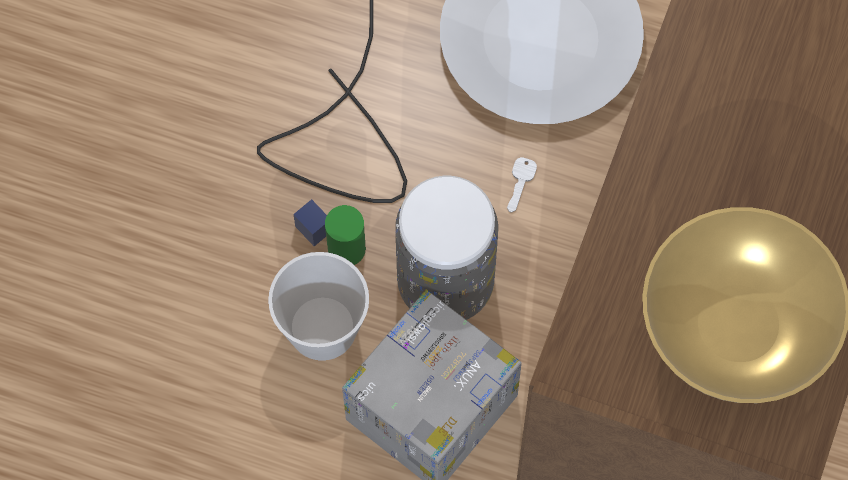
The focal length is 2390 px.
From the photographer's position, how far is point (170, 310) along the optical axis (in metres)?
2.080

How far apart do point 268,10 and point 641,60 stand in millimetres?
343

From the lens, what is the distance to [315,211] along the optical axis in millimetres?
2079

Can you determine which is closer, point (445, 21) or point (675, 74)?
point (675, 74)

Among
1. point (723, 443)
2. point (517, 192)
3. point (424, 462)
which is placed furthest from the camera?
point (517, 192)

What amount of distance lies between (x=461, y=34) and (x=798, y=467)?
1.952ft

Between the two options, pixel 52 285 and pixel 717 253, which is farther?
pixel 52 285

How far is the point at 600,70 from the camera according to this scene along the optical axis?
2.149 m

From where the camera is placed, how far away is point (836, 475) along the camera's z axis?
202.8cm

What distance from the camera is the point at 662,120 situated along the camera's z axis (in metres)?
1.837

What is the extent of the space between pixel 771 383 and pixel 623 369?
0.358 feet

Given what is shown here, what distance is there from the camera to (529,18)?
2.172 metres

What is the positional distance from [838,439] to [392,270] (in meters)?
0.411

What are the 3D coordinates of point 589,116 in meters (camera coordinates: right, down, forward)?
(0.149, -0.111, 2.143)

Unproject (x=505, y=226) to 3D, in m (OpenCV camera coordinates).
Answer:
(0.072, -0.012, 2.107)

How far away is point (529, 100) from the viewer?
2138mm

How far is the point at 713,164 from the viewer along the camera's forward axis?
1.824m

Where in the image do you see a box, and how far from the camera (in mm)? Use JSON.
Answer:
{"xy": [431, 389], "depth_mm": 1952}
